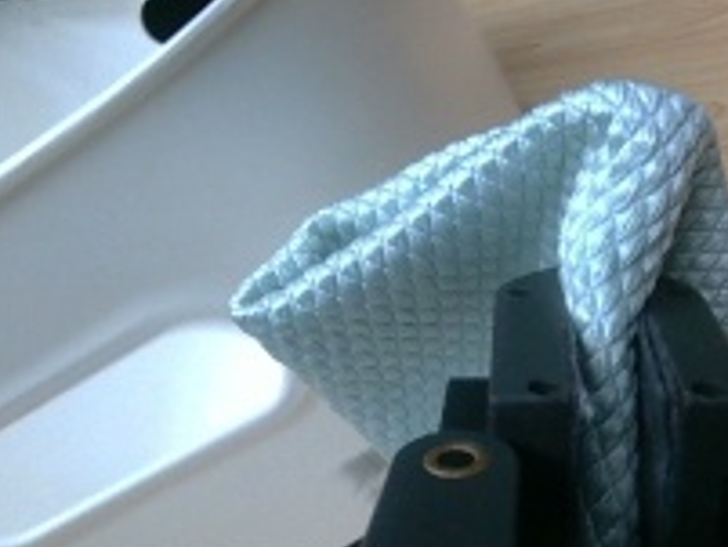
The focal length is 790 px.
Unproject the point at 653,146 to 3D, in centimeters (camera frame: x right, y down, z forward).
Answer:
(3.5, -1.5, 9.1)

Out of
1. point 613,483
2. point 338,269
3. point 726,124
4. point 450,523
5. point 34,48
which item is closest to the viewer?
point 450,523

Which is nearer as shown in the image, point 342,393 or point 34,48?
point 342,393

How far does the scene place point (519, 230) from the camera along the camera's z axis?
0.335 feet

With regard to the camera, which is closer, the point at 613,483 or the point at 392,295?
the point at 613,483

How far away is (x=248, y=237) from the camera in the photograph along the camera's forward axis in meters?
0.159

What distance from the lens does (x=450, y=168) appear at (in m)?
0.100

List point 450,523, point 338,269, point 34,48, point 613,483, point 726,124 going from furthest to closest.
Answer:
1. point 34,48
2. point 726,124
3. point 338,269
4. point 613,483
5. point 450,523

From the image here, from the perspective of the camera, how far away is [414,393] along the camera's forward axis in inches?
4.71

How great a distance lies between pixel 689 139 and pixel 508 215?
0.024 meters

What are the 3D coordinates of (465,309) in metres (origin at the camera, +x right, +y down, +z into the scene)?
(0.014, 0.005, 0.110)

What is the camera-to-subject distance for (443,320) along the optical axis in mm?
110

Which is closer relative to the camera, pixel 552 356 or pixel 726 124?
pixel 552 356

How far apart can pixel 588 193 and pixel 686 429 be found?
0.115 feet

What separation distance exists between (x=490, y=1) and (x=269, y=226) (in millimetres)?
331

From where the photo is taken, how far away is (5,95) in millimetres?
332

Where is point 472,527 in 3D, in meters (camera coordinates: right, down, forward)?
(0.009, 0.020, 0.061)

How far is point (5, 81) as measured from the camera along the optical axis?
1.091 feet

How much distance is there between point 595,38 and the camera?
1.146ft

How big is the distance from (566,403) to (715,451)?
0.049 ft

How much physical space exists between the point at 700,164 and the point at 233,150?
0.272 feet

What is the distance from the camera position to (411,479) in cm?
6.8

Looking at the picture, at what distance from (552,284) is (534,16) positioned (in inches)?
13.25
